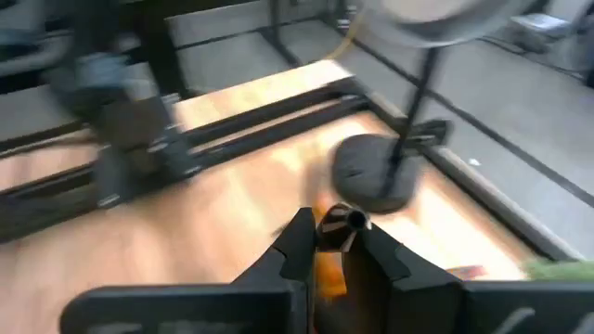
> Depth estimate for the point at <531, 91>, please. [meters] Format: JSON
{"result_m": 2.091}
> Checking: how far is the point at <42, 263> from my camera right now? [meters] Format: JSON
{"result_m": 0.339}
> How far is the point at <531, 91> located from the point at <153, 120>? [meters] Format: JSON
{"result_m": 2.531}
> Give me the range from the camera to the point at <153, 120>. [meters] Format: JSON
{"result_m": 0.346}
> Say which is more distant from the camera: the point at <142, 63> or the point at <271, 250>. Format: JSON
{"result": "point at <142, 63>"}
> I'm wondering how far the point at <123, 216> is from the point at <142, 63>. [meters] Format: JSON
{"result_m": 0.416}
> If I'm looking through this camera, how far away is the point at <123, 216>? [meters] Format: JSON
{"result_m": 0.382}
